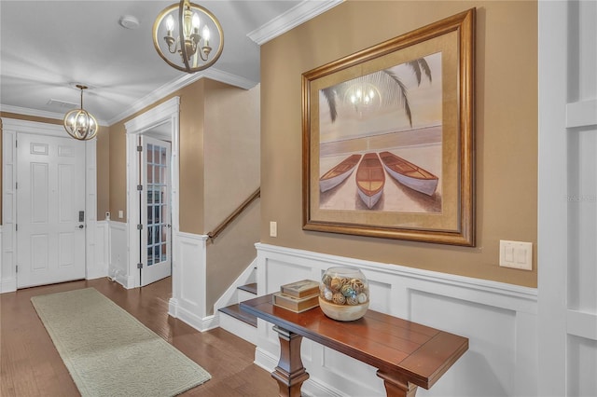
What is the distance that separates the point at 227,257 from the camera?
11.0 feet

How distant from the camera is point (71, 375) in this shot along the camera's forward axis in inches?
92.6

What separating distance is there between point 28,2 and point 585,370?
11.3 feet

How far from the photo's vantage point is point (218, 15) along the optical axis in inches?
88.9

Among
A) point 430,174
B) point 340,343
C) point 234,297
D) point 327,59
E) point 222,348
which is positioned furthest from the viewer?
point 234,297

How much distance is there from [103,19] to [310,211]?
2032 mm

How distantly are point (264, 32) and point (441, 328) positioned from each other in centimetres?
230

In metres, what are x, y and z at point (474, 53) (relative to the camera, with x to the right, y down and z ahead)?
(0.77, -0.64, 1.41)

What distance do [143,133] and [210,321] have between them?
305 cm

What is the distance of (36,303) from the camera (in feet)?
12.9

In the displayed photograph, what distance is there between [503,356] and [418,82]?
1288 mm

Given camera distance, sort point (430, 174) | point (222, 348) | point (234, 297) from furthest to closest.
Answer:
point (234, 297) > point (222, 348) > point (430, 174)

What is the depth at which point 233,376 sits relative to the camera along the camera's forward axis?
2.36 metres

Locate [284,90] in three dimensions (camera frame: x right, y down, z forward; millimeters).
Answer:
(-99, -790, 2350)

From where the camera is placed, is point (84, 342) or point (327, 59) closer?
point (327, 59)

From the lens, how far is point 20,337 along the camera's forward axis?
9.80 feet

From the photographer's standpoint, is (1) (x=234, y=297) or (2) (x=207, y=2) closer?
(2) (x=207, y=2)

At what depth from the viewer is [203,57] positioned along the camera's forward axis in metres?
1.67

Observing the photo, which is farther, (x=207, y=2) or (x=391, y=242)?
(x=207, y=2)

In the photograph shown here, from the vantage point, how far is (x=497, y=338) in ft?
4.45

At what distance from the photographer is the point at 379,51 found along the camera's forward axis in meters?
1.75

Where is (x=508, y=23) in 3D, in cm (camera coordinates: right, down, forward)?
(86, -72, 132)

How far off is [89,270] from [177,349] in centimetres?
337
